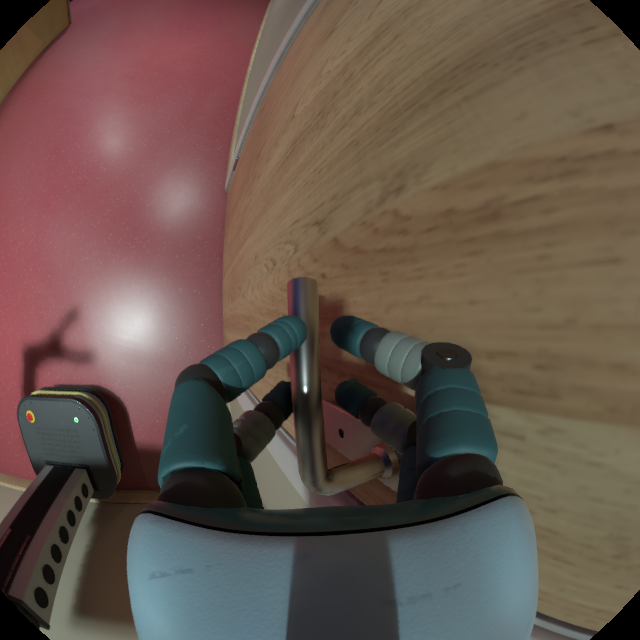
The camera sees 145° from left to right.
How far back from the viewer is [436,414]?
5.3 centimetres

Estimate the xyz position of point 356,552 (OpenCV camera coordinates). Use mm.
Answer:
(5, 29, 22)

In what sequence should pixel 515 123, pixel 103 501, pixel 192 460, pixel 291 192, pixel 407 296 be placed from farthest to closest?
pixel 103 501, pixel 291 192, pixel 407 296, pixel 515 123, pixel 192 460

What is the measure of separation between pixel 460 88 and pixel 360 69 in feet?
0.432

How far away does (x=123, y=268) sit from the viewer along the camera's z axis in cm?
83.7

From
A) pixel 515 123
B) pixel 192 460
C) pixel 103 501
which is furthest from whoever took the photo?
pixel 103 501

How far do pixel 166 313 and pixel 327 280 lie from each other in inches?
38.29

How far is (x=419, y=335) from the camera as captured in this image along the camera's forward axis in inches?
5.10

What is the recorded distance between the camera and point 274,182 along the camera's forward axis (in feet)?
1.185

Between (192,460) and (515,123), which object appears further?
(515,123)

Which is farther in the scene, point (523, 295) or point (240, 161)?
point (240, 161)

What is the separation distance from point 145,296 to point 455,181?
1.130 m

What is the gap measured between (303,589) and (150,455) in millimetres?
1288

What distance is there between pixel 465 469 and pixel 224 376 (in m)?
0.072

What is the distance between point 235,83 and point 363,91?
1.655 m

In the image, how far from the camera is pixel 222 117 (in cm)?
100.9

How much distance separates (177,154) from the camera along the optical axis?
0.919 metres

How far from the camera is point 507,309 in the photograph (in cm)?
8.4

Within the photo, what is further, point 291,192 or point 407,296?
point 291,192

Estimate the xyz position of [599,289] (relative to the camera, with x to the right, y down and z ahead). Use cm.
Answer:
(9.6, -1.0, 4.7)

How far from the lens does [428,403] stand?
58mm

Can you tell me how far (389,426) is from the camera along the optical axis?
0.322 ft

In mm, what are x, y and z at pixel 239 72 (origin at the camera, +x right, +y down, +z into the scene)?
(-530, -1628, 1023)
